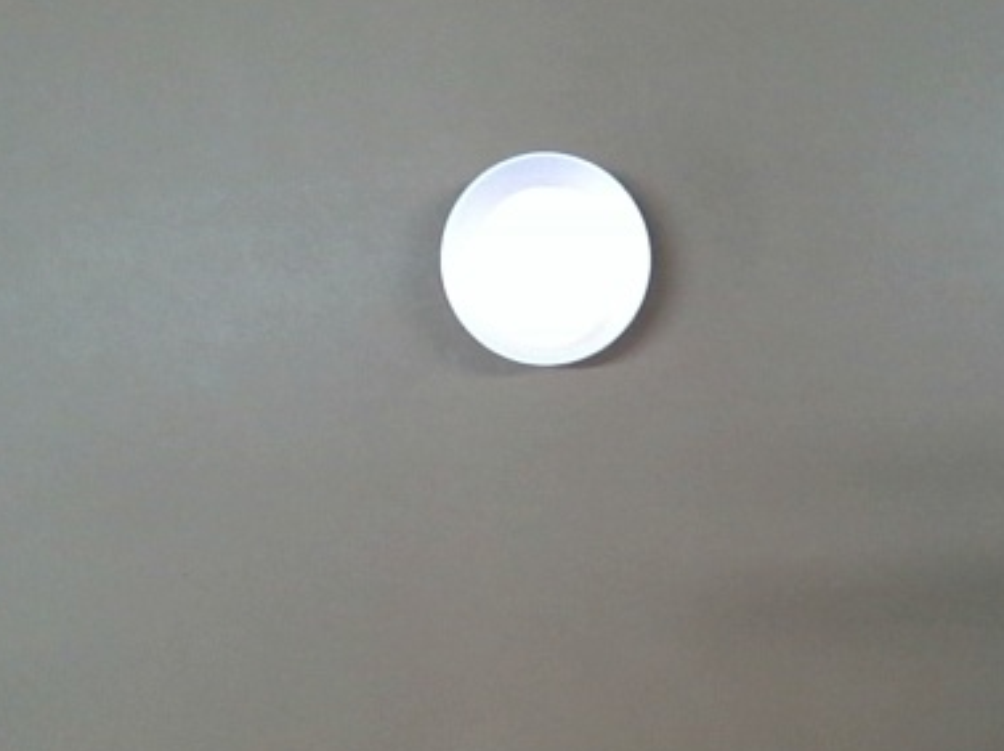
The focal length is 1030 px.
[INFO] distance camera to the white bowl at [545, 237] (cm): 62.3
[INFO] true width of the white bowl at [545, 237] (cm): 12.2
